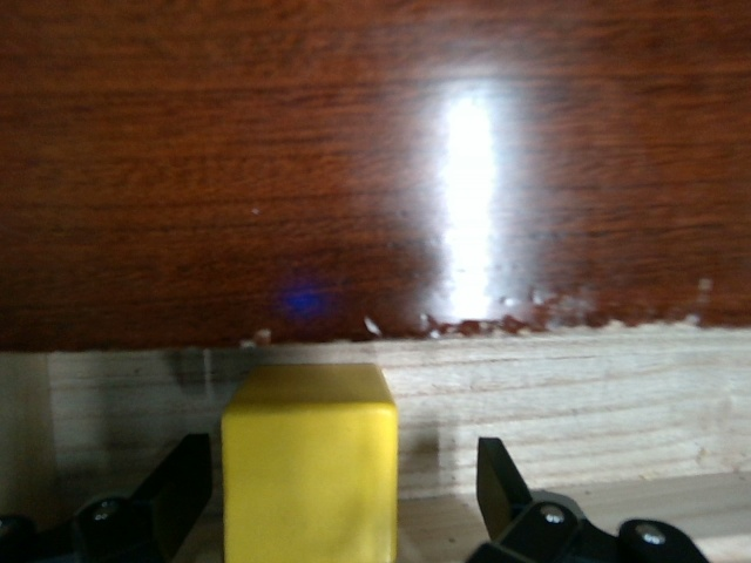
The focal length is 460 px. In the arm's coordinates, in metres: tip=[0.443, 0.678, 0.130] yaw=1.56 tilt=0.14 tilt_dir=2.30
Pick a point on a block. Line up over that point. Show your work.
Block: pixel (310, 470)
Where the gripper would land: (348, 448)
Error right in the image ≈ -0.012 m
Error up in the image ≈ 0.010 m, after correcting for the viewing angle (in raw pixels, the point is below the landing spot)
Image right, in the arm's axes = (cos(yaw), sin(yaw)) = (cos(1.56), sin(1.56)) = (0.011, 1.000)
Image up, in the arm's axes = (-sin(yaw), cos(yaw)) = (-1.000, 0.011)
Move = error right × image right + error up × image up = -0.012 × (0.011, 1.000) + 0.010 × (-1.000, 0.011) = (-0.010, -0.012) m
New position = tip + move = (0.443, 0.678) + (-0.010, -0.012) = (0.433, 0.666) m
Length of the move = √((-0.010)² + (-0.012)²) = 0.016 m
Lined up to begin with (within 0.02 m)? 0.016 < 0.02, so yes
